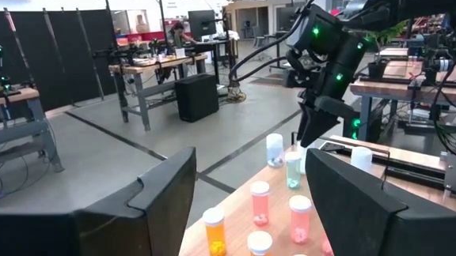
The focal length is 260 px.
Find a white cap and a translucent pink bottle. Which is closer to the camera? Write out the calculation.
White cap: at (260, 240), depth ~ 27.5 cm
Translucent pink bottle: at (260, 187), depth ~ 36.3 cm
Depths: 27.5 < 36.3
Closer: white cap
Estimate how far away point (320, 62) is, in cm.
44.5
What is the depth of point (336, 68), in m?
0.427
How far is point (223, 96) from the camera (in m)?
4.535
